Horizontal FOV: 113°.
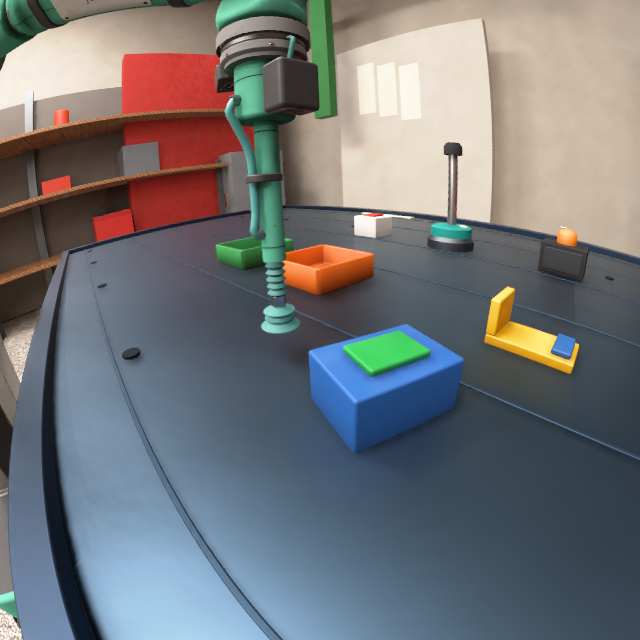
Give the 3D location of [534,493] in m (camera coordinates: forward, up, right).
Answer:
(0.129, -0.092, 0.114)

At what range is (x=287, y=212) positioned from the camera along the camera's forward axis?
58.52 inches

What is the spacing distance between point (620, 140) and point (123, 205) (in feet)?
16.43

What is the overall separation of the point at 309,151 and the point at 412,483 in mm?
4742

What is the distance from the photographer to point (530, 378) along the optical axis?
0.726ft

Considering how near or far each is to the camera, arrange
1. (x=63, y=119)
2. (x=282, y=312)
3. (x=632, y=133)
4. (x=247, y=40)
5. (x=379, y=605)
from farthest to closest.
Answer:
(x=63, y=119)
(x=632, y=133)
(x=282, y=312)
(x=247, y=40)
(x=379, y=605)

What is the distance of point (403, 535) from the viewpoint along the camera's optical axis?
0.12m

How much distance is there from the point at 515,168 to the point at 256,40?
120.21 inches

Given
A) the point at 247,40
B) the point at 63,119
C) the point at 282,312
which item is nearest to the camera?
the point at 247,40

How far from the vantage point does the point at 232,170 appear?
10.651ft

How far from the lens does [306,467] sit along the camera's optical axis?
166 millimetres

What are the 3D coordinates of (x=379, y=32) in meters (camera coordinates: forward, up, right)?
(2.657, 3.316, 0.686)

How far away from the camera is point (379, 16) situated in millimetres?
2546

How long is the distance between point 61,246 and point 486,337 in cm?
408.7

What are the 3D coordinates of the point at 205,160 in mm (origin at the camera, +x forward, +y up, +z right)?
(3297, 1854, -1331)

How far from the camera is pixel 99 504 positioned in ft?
0.43

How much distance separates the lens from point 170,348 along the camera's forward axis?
0.974 feet

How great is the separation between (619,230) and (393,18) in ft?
10.43

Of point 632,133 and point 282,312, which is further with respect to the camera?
point 632,133

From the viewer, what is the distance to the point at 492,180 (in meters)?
2.19

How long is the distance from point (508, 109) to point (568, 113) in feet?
1.87

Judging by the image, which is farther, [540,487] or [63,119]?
[63,119]
